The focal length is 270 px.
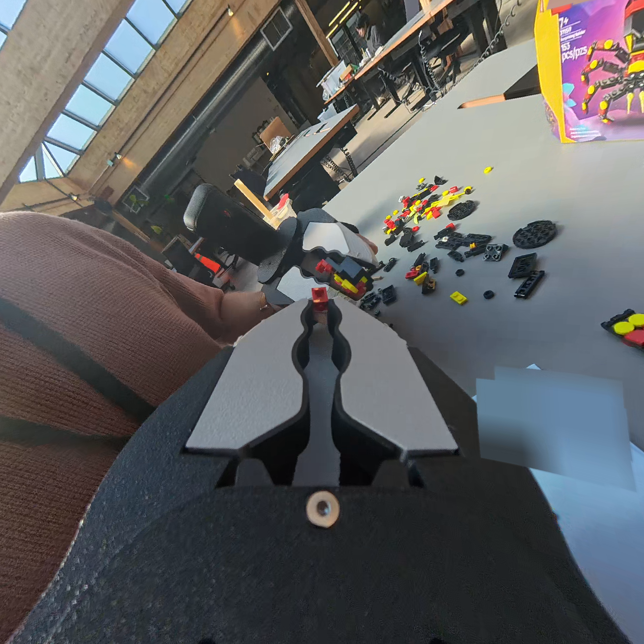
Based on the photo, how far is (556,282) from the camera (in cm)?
21.1

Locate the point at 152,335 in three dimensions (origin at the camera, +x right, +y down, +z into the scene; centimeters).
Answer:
(-18.2, 1.4, 28.9)

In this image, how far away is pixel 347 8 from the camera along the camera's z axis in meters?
4.923

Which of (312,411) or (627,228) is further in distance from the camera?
(312,411)

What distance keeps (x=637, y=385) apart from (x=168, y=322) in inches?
15.22

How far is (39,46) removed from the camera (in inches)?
114.03

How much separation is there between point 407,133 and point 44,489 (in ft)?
2.935

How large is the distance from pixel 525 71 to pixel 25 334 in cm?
78.7

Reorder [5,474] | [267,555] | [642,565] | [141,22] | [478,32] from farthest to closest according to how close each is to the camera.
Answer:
[141,22] → [478,32] → [5,474] → [642,565] → [267,555]

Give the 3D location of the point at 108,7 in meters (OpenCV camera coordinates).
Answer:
(-2.252, -3.317, 2.850)

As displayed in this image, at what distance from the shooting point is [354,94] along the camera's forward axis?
15.699 ft

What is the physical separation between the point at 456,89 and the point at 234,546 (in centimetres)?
93.1

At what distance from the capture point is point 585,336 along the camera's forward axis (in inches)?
6.96

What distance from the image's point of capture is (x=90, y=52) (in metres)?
3.012

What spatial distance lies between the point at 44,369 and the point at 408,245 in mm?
402

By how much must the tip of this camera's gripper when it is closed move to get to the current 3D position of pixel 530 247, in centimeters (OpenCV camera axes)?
(18.9, -5.7, 10.1)

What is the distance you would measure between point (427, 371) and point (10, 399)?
28.2 centimetres

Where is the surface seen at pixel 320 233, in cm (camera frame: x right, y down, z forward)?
(-0.1, -7.5, 22.7)

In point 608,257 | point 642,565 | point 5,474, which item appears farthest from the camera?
point 608,257

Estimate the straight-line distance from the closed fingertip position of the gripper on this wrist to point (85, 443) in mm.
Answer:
227

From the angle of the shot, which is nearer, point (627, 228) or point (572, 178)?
point (627, 228)

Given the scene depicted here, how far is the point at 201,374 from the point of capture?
8.3 cm

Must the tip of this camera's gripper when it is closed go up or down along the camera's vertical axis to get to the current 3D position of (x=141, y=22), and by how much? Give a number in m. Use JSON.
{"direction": "up", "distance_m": 5.174}

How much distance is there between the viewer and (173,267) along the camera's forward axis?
3519 millimetres

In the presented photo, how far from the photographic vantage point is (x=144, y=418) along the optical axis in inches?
9.96

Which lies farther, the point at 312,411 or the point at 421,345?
the point at 312,411

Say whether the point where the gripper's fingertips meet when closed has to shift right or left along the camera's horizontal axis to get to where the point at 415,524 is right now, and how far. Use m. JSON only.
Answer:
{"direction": "right", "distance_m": 0.017}
